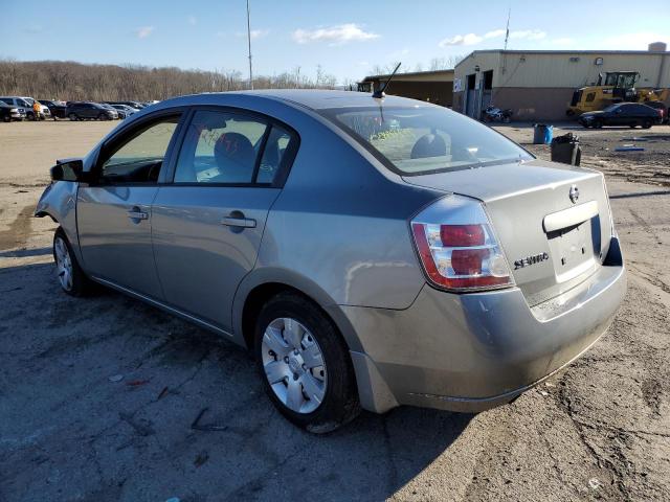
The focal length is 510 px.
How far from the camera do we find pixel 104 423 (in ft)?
9.42

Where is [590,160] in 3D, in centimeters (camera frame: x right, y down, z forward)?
(826, -292, 1656)

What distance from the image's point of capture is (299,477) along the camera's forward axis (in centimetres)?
244

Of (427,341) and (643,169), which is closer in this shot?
(427,341)

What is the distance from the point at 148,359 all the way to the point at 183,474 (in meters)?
1.31

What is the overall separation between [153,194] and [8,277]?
2937 millimetres

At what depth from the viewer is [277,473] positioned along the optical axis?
2465 millimetres

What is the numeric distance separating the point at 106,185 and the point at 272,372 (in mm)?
2106

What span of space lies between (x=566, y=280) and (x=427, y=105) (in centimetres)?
165

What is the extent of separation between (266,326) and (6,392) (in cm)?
177

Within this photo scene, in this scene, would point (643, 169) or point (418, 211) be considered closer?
point (418, 211)

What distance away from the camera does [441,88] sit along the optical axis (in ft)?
249

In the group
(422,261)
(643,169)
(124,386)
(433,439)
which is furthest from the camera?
(643,169)

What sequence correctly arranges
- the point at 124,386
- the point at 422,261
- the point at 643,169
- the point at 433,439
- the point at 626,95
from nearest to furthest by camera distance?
the point at 422,261, the point at 433,439, the point at 124,386, the point at 643,169, the point at 626,95

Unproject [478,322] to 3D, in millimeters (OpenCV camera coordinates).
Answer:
(580, 289, 2066)

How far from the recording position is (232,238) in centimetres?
284

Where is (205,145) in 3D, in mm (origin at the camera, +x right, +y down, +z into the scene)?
(-823, -670, 3268)

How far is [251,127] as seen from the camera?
2975 mm

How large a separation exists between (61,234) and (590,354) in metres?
4.53

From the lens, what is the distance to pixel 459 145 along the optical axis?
3080 millimetres

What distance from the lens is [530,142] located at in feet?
77.7

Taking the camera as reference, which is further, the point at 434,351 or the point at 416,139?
the point at 416,139

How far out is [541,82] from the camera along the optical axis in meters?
46.8
